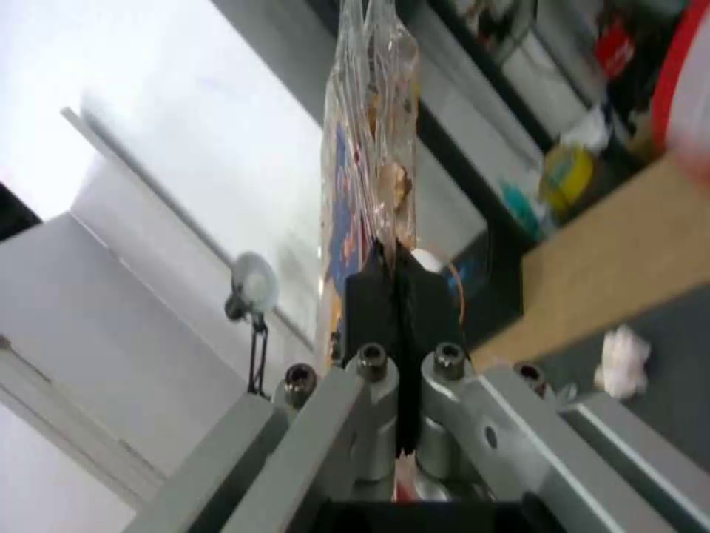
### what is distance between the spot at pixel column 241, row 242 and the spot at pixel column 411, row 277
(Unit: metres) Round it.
Straight line: 1.01 metres.

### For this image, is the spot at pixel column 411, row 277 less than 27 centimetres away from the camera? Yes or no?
Yes.

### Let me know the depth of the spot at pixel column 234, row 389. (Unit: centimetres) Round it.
The spot at pixel column 234, row 389 sits about 131 centimetres away.

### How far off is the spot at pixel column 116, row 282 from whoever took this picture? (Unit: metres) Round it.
Maybe 1.22 metres.

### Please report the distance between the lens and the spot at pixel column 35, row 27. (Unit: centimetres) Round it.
92 centimetres or so.

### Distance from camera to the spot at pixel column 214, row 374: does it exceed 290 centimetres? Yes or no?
No.

